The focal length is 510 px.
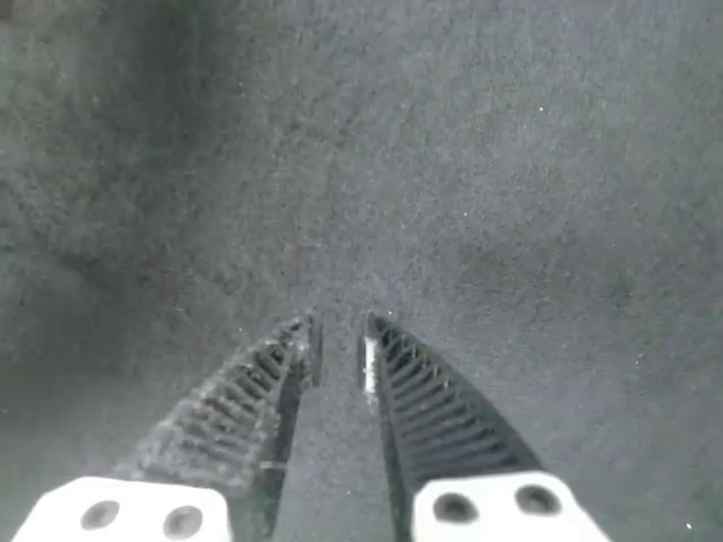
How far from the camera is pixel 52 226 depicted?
183 millimetres

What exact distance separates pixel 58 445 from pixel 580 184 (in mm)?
219

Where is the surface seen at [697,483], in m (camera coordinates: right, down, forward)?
(0.139, 0.090, 0.208)

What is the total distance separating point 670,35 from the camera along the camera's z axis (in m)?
0.171

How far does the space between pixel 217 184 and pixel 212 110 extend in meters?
0.025

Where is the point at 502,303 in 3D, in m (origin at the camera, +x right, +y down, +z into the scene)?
(0.055, 0.015, 0.190)

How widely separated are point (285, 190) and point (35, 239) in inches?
3.58

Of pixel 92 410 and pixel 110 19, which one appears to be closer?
pixel 110 19

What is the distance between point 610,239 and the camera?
7.31 inches

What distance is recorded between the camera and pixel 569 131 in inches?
6.99

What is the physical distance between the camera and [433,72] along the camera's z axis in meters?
0.173

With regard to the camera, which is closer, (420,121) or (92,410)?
(420,121)

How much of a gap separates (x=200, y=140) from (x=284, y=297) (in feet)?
0.205

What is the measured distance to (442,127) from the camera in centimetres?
17.7

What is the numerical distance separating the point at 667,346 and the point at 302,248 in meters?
0.142

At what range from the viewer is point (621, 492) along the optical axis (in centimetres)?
20.8

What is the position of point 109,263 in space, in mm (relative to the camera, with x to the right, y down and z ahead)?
(-89, 0, 186)

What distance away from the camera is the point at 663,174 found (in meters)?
0.181

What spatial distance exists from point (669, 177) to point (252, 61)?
15.0 cm

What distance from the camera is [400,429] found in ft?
0.317
